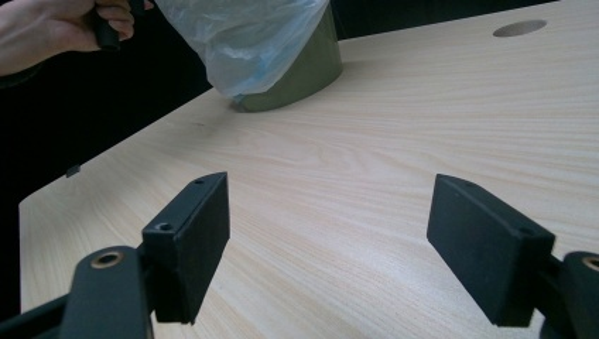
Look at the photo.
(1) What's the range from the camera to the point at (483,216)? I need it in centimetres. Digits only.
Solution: 7.4
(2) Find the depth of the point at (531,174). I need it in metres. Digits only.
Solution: 0.170
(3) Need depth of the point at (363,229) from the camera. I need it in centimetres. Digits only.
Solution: 18.2
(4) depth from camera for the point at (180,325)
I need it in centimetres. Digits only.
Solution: 17.2
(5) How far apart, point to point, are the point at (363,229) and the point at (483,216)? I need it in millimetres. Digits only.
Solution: 111
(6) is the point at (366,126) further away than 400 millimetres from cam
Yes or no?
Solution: No.
